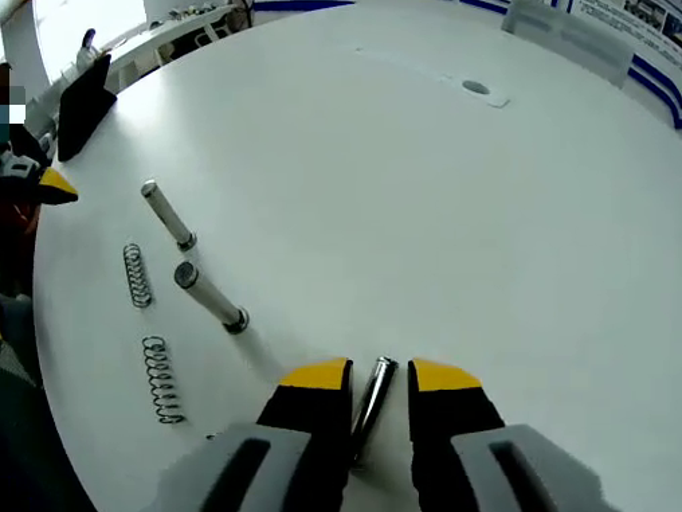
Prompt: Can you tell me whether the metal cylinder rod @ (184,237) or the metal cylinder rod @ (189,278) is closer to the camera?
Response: The metal cylinder rod @ (189,278).

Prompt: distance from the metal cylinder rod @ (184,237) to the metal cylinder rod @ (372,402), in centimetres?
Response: 16.2 cm.

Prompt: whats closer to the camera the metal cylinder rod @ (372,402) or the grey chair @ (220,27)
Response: The metal cylinder rod.

